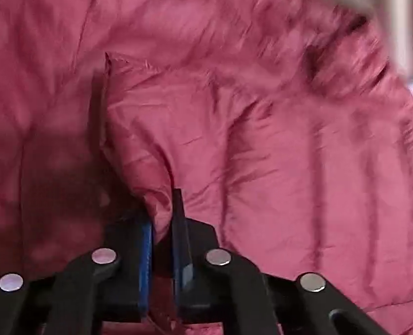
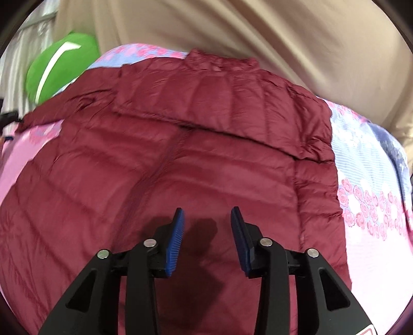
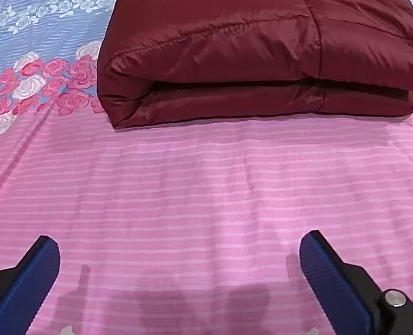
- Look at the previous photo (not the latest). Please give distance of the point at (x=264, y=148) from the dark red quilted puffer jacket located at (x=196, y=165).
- approx 0.097 meters
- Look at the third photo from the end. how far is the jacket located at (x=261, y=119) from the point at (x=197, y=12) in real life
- Around 0.077 meters, point to point.
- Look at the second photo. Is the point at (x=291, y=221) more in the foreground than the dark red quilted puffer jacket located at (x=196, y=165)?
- yes
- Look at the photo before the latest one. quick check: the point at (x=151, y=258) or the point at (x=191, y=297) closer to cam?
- The point at (x=151, y=258) is the nearer one.
